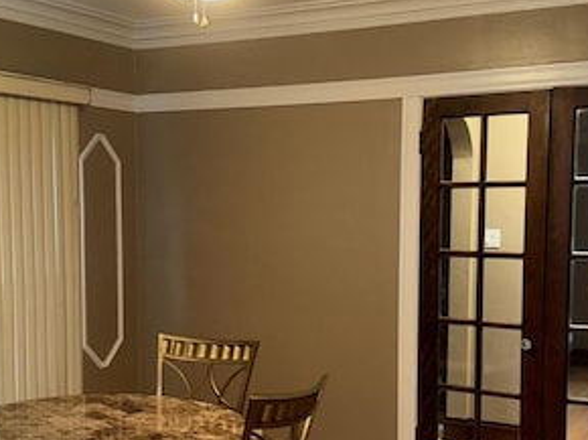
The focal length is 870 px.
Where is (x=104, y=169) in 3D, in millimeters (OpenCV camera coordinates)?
(-1078, -284, 4927)

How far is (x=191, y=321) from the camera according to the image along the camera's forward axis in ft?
16.6

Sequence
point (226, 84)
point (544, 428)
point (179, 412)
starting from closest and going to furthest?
point (179, 412) < point (544, 428) < point (226, 84)

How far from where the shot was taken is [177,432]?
2866mm

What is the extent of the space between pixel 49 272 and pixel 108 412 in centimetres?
154

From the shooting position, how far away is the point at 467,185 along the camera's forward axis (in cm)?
430

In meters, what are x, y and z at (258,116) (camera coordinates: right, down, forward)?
(-0.20, -0.56, 4.84)

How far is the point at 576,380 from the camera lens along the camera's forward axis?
13.3 feet

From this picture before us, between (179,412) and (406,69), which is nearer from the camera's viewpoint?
(179,412)

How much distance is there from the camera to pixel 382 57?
4.50 m

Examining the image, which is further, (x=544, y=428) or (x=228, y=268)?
(x=228, y=268)

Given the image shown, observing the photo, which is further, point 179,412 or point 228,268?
point 228,268

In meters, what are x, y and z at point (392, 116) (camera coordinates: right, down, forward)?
(0.50, -0.52, 4.48)

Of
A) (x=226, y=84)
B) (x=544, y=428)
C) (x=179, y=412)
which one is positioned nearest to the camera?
(x=179, y=412)

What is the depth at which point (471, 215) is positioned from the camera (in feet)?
14.1

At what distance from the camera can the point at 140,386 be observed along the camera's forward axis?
520cm

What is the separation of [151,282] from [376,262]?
144 cm

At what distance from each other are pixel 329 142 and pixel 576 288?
4.79 feet

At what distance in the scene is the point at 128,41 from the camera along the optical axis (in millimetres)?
5136

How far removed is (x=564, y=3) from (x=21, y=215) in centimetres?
279

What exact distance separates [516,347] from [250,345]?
4.50ft

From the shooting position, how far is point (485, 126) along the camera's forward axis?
4266 mm

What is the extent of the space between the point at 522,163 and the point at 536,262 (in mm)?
474
